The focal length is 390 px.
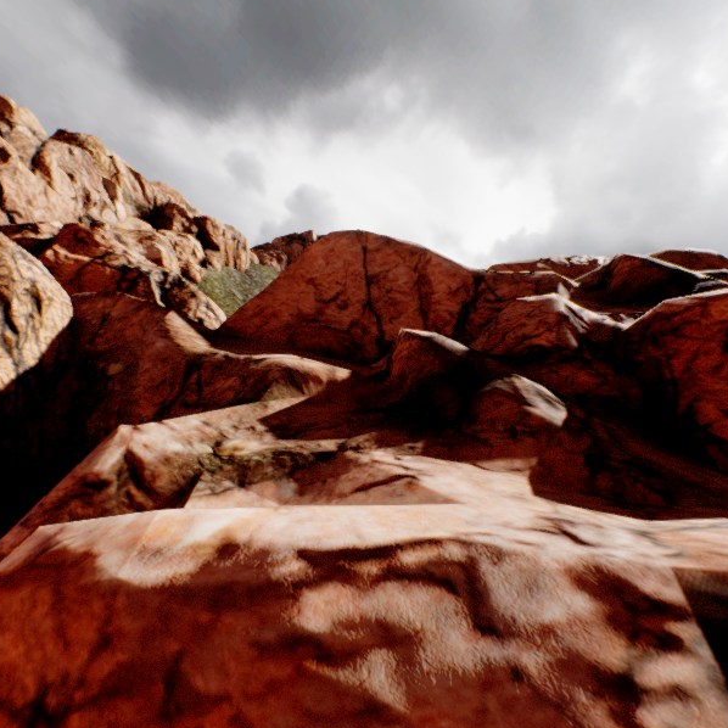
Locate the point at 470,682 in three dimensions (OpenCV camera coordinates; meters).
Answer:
(0.73, 2.18, 2.63)

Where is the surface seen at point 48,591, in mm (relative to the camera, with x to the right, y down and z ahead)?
(-2579, 1855, 3191)

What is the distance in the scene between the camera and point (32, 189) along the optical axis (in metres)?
28.3

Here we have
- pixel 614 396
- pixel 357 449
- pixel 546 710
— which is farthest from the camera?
pixel 614 396

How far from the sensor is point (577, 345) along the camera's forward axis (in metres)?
14.4

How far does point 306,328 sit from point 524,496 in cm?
1980

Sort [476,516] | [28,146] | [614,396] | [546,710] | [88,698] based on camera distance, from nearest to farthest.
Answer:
[546,710] < [88,698] < [476,516] < [614,396] < [28,146]

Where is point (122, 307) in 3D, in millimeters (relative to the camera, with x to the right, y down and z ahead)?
(-12522, -2920, 20435)

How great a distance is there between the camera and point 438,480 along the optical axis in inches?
284

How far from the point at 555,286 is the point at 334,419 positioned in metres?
14.6

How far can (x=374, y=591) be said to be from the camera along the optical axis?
3118 mm

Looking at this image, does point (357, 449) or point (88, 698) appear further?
point (357, 449)

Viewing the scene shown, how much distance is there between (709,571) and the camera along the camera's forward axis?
3.58m

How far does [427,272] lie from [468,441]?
51.1 feet

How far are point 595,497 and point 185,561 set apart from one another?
274 inches

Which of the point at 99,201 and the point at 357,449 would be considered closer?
the point at 357,449

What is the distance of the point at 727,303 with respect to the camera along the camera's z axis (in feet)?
35.4

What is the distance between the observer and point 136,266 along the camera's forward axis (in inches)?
984

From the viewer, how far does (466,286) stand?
2234 centimetres

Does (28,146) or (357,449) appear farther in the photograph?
(28,146)

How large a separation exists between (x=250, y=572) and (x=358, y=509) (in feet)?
6.66

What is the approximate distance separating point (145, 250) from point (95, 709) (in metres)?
42.6

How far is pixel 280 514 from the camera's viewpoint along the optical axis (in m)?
4.42
